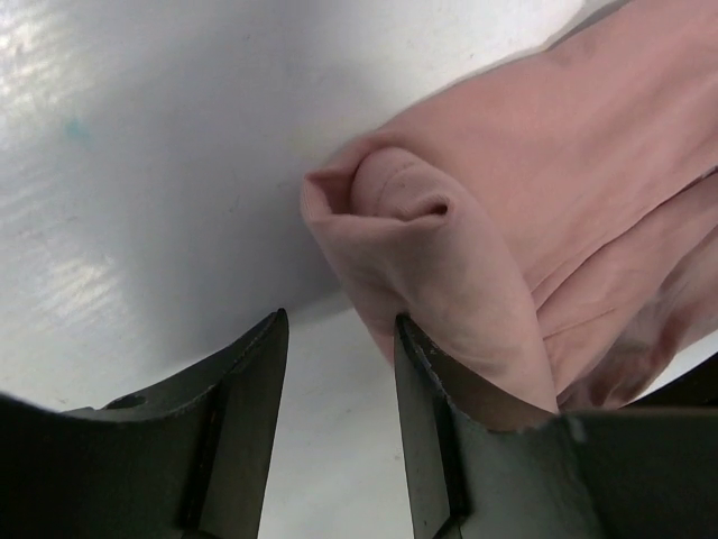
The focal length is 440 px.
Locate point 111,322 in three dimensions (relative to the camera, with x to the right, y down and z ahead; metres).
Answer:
(-0.072, 0.015, 0.127)

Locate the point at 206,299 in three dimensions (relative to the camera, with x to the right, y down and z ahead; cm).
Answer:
(-4.7, 0.8, 13.7)

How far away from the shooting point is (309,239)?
142 millimetres

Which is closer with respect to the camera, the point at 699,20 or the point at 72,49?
the point at 72,49

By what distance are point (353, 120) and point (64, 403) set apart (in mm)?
123

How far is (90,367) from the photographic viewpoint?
0.13 m

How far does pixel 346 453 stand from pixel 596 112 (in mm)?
173

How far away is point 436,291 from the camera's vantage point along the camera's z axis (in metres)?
0.12

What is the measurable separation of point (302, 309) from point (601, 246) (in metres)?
0.14

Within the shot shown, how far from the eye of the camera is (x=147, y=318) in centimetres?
13.1

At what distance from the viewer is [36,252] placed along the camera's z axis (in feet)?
0.36

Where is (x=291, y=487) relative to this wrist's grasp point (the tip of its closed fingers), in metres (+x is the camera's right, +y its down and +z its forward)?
(-0.024, 0.078, 0.045)

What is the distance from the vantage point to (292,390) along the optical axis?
6.65 inches

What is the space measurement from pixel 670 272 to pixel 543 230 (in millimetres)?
86

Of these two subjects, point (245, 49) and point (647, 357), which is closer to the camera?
point (245, 49)

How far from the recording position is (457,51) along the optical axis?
0.442 feet

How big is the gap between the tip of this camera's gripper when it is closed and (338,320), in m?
0.01

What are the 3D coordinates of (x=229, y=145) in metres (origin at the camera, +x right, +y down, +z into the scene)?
(-0.035, -0.035, 0.119)

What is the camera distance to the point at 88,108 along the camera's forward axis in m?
0.10

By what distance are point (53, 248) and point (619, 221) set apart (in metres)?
0.21

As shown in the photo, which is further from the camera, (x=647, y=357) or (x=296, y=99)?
(x=647, y=357)

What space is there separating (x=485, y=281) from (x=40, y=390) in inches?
5.23

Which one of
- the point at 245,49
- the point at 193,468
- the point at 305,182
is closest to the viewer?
the point at 193,468

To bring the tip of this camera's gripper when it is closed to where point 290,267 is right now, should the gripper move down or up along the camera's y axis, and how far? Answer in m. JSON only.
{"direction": "up", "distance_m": 0.019}

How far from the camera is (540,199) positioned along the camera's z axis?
0.17m

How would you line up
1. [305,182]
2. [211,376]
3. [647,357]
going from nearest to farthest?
[211,376]
[305,182]
[647,357]

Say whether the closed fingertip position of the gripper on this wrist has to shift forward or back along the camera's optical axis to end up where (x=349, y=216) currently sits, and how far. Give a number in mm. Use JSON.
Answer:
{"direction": "back", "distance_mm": 22}
